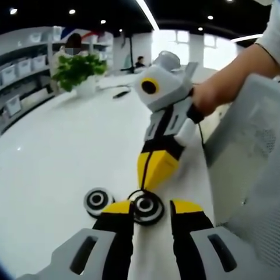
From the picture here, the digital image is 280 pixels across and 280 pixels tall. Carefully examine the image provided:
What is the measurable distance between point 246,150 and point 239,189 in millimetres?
65

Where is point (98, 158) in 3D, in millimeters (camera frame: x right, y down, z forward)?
(-82, 37, 236)

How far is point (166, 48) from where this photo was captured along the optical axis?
3.43 m

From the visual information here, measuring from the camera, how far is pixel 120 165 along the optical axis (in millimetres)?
220

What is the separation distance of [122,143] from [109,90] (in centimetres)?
62.2

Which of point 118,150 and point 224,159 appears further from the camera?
point 118,150

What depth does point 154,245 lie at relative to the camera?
105mm

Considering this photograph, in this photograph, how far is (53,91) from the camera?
1.81 m

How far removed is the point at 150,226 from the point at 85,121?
1.217 feet

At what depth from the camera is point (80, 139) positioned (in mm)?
301

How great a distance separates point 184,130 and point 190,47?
4720 millimetres

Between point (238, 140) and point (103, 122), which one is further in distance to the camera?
point (103, 122)

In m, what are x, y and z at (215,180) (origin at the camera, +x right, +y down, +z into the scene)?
(0.145, 0.078, 0.198)

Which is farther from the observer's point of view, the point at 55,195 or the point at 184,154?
the point at 184,154

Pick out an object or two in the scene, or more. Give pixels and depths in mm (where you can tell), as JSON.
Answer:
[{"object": "rubber ring", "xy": [137, 194]}, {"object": "wheel", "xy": [147, 207], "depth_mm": 132}]

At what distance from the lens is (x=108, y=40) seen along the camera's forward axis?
295.7 centimetres

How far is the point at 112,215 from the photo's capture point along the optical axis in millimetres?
78

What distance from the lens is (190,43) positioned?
3086 mm
